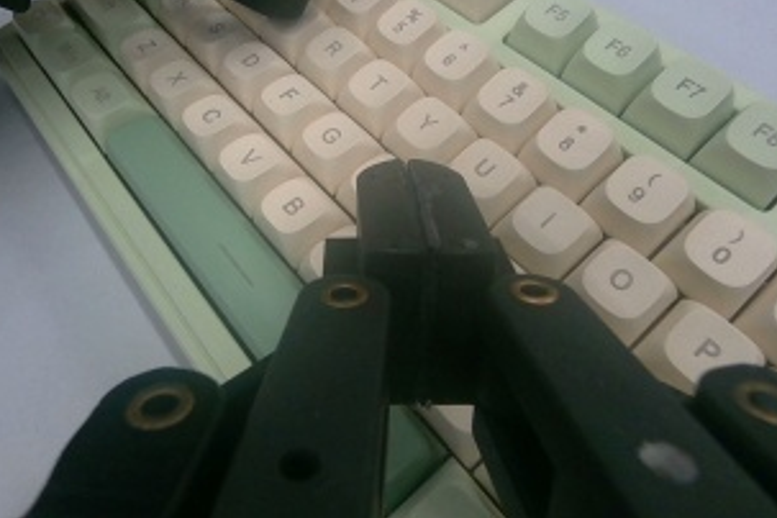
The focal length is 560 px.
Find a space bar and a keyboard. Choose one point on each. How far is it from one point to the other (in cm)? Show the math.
Space bar: at (247, 283), depth ~ 12.2 cm
Keyboard: at (668, 193), depth ~ 11.6 cm
Offset across the image ~ 9.1 cm
Depth offset = 12.2 - 11.6 = 0.6 cm
Total distance = sqrt(offset across the image**2 + depth offset**2) = sqrt(9.1**2 + 0.6**2) = 9.1 cm
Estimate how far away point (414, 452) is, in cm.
10.2
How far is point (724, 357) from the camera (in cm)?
10.1
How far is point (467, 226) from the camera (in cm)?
8.1
